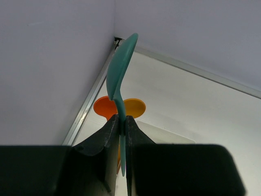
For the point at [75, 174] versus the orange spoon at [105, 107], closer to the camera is the point at [75, 174].
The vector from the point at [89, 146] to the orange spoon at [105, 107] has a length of 5.6 inches.
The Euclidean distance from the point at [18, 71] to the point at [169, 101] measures 13.5 inches.
